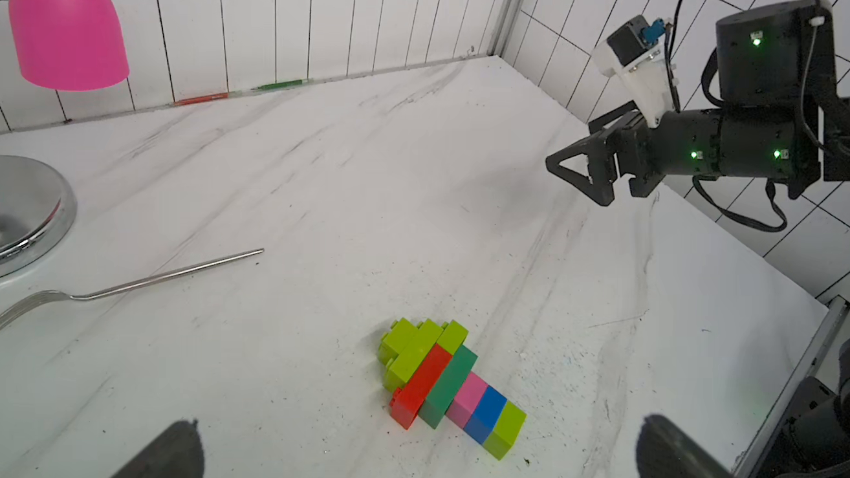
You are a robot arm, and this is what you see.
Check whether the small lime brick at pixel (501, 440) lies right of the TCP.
yes
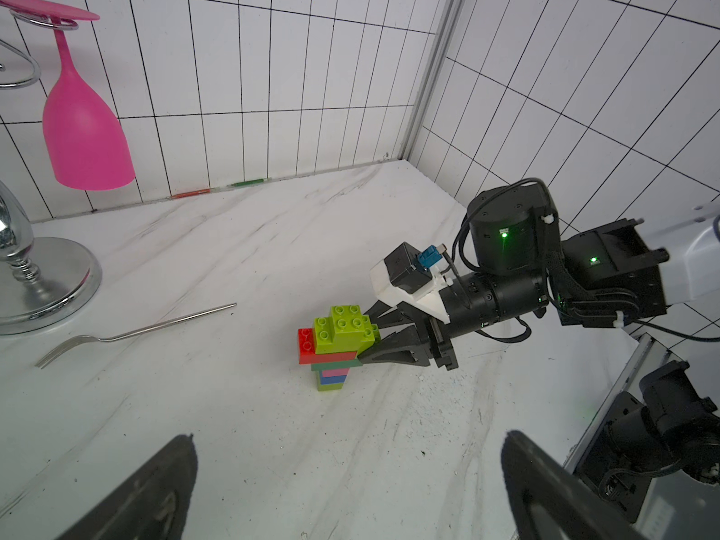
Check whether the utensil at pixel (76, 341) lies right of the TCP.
no
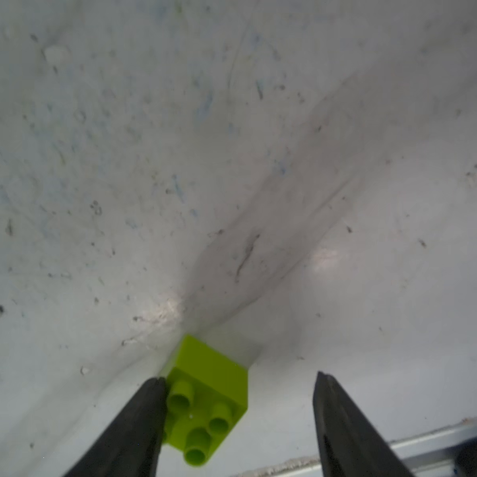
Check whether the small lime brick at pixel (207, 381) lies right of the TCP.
no
